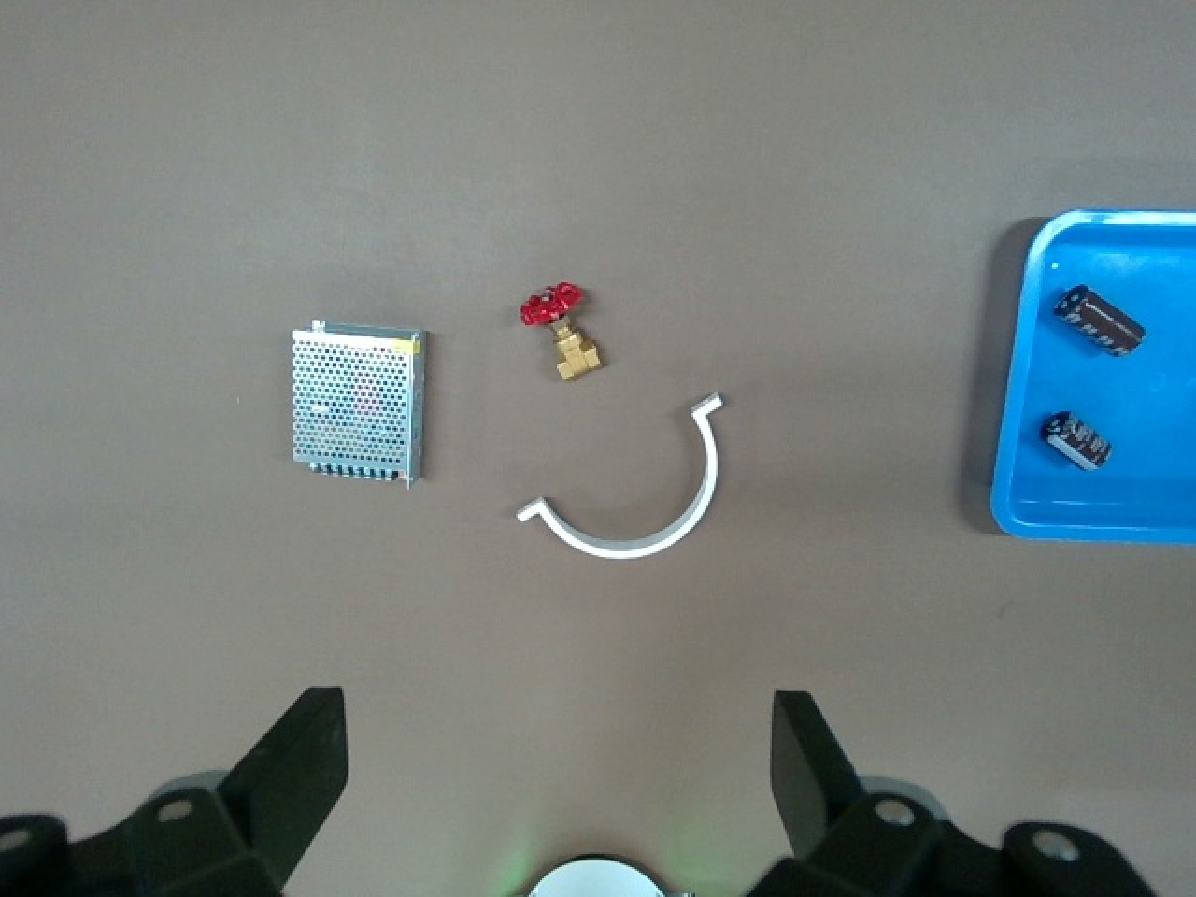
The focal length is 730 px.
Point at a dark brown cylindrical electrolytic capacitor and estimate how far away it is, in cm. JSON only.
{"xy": [1094, 316], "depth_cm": 56.3}
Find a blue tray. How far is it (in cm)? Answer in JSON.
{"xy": [1135, 256], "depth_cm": 57.9}
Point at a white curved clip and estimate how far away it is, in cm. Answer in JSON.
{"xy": [621, 550], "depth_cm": 62.8}
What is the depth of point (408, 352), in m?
0.581
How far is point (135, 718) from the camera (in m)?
0.708
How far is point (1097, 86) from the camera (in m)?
0.554
